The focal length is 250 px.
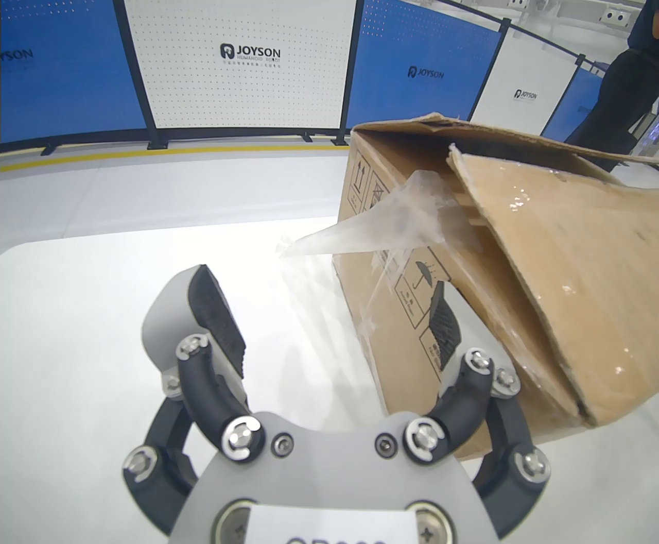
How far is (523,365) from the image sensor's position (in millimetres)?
82

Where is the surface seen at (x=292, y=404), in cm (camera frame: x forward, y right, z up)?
(20.8, -3.6, -11.3)

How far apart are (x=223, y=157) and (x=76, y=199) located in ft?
3.062

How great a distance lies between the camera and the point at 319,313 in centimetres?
27.4

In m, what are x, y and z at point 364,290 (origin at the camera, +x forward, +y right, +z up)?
(0.231, 0.029, -0.017)

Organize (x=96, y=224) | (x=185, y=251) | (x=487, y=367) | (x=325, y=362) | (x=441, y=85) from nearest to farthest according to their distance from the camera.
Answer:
1. (x=487, y=367)
2. (x=325, y=362)
3. (x=185, y=251)
4. (x=96, y=224)
5. (x=441, y=85)

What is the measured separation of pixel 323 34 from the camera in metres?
1.717

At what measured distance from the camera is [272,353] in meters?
0.236

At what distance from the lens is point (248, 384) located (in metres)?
0.214

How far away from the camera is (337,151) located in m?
2.211

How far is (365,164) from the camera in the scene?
0.663 ft

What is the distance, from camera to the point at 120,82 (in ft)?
4.778

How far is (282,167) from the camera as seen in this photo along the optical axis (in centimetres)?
185.7

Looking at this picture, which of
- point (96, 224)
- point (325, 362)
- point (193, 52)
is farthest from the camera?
point (193, 52)

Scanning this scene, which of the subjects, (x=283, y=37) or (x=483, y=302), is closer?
(x=483, y=302)

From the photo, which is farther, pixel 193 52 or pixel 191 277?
pixel 193 52

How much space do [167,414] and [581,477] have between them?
32.0cm

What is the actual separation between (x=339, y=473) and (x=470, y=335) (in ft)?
0.211

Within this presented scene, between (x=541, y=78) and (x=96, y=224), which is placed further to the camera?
(x=541, y=78)

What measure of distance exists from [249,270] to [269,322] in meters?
0.080

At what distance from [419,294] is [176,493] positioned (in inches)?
5.37

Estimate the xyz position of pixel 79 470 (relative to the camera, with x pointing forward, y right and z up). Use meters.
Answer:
(0.155, -0.183, -0.142)

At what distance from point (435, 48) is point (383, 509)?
3.013 m
